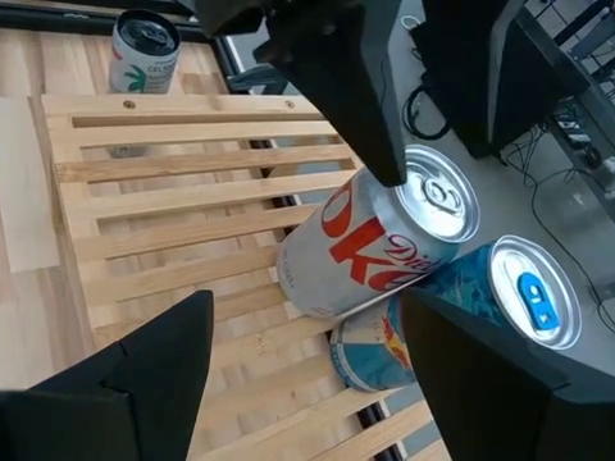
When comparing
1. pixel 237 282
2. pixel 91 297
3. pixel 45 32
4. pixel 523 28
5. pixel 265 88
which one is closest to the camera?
pixel 91 297

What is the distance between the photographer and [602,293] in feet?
7.83

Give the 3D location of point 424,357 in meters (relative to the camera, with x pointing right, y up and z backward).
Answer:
(0.026, -0.029, -0.096)

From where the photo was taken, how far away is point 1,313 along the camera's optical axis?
13.19 inches

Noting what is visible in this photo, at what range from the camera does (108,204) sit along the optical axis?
9.87 inches

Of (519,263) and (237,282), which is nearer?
(519,263)

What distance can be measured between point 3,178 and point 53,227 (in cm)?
7.0

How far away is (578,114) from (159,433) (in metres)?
2.68

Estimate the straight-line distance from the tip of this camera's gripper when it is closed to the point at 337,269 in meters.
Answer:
0.12

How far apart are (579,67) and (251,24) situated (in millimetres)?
2508

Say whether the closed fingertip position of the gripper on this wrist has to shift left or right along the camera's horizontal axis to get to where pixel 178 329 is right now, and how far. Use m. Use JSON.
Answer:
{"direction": "left", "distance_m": 0.026}

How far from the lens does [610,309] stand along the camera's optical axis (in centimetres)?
236.5

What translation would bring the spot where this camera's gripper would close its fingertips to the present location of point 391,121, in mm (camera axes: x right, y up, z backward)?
(31, 62, -57)

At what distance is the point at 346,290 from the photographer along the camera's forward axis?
0.24 meters

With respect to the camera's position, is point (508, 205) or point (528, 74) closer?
point (528, 74)

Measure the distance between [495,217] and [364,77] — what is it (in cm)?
230.4

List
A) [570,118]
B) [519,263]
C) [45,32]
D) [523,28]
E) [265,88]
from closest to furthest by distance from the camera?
[519,263]
[45,32]
[265,88]
[523,28]
[570,118]

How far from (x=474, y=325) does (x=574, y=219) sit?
2.98 meters

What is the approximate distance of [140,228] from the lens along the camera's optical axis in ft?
0.85

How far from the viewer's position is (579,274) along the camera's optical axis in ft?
7.79

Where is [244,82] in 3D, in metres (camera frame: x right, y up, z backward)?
(-0.088, 0.203, -0.566)

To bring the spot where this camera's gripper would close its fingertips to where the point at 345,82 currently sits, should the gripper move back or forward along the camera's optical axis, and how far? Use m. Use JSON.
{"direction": "forward", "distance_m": 0.053}

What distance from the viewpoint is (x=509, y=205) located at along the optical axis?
7.763 feet

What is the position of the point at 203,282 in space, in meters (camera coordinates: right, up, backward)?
(-0.067, -0.033, -0.260)

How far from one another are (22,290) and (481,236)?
82.33 inches

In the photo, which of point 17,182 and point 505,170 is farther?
point 505,170

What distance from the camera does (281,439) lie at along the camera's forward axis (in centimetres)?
23.8
